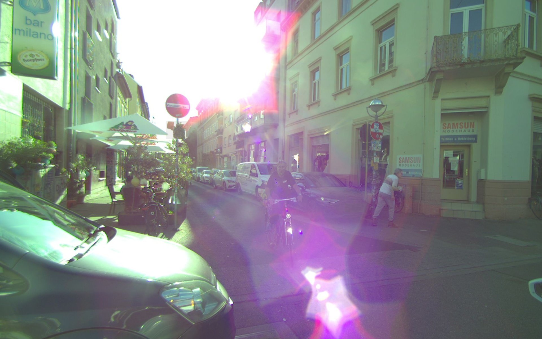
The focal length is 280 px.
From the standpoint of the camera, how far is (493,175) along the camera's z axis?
9078 mm

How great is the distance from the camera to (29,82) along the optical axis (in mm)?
7391

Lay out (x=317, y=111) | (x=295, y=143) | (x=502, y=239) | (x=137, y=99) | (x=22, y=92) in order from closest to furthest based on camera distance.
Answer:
(x=502, y=239) < (x=22, y=92) < (x=317, y=111) < (x=295, y=143) < (x=137, y=99)

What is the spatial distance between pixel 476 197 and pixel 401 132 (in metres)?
3.30

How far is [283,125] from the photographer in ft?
68.6

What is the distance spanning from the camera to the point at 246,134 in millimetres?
28936

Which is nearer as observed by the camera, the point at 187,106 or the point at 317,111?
the point at 187,106

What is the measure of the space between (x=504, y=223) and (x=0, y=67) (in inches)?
536

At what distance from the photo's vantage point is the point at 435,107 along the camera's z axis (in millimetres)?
9674

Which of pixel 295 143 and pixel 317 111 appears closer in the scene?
pixel 317 111

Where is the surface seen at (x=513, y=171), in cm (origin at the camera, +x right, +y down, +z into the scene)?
(813, -1, 939)

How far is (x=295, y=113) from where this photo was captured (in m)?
19.1

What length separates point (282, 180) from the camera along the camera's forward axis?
17.0 ft

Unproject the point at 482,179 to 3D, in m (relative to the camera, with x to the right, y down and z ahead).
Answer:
(6.92, 0.25, 9.17)

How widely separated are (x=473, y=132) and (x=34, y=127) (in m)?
14.7

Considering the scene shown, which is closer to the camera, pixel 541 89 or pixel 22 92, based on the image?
pixel 22 92

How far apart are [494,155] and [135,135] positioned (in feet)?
42.0

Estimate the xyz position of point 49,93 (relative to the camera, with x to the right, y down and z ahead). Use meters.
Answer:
(-7.03, -2.36, 8.75)

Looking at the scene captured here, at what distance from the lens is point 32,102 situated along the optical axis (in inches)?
319

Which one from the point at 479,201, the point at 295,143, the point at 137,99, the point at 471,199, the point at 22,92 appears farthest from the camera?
the point at 137,99

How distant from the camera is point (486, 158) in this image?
360 inches

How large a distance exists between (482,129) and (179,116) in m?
9.82

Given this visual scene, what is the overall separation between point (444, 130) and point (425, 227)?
14.9ft
